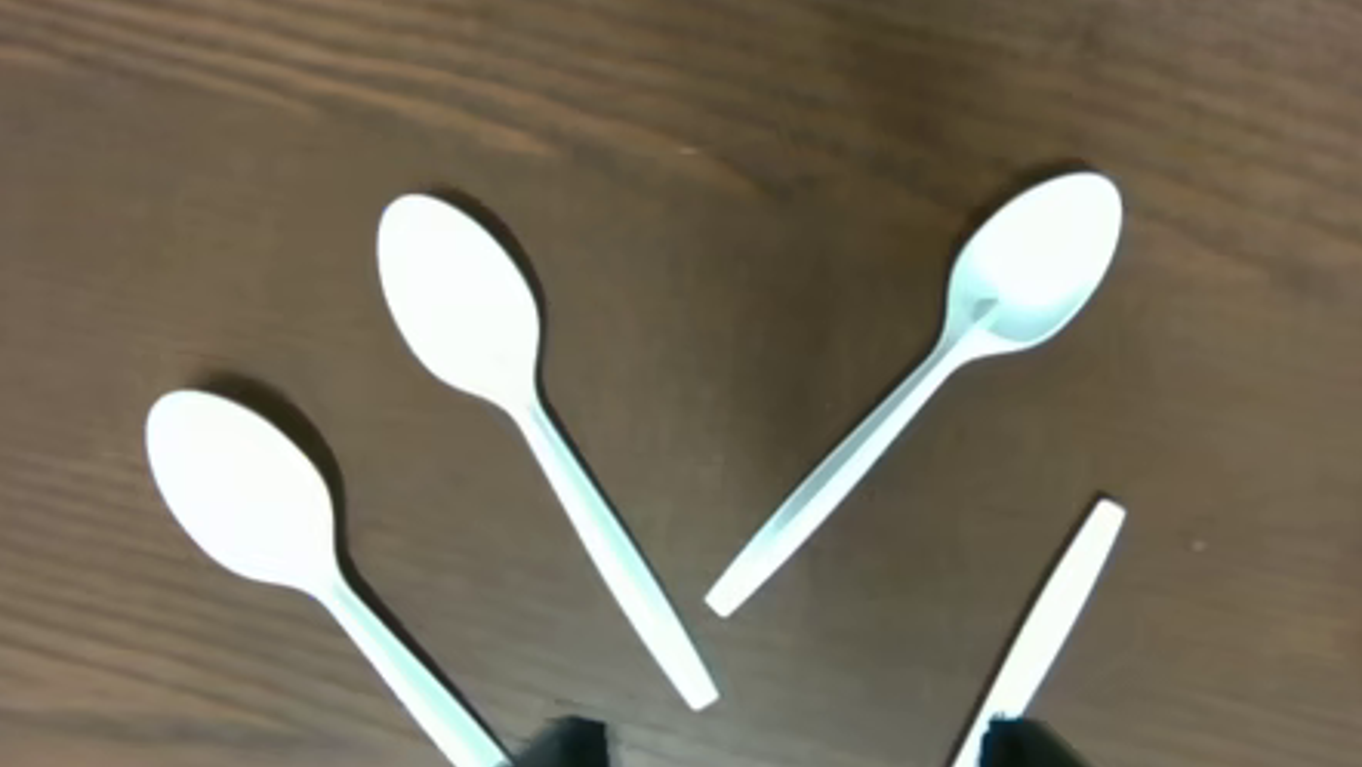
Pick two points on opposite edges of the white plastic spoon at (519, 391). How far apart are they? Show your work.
Real size ≈ 16.4 cm
Opposite edges: (395, 204), (713, 681)
Size in pixels = √((713 − 395)² + (681 − 204)²) = 573 px
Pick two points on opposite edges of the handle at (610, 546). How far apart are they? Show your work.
Real size ≈ 9.9 cm
Opposite edges: (527, 407), (704, 703)
Size in pixels = √((704 − 527)² + (703 − 407)²) = 345 px
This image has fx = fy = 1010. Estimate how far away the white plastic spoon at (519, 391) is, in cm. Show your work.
Distance = focal length × real size ÷ size in pixels = 1010 × 16.4 ÷ 573 = 28.9 cm
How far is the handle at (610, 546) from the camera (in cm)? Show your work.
Distance = focal length × real size ÷ size in pixels = 1010 × 9.9 ÷ 345 = 29.0 cm
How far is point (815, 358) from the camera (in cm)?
30.0
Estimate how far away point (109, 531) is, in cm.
28.8
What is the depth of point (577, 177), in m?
0.307
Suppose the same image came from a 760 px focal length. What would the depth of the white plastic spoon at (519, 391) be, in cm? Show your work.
Distance = focal length × real size ÷ size in pixels = 760 × 16.4 ÷ 573 = 21.8 cm
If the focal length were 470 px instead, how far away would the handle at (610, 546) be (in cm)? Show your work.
Distance = focal length × real size ÷ size in pixels = 470 × 9.9 ÷ 345 = 13.5 cm
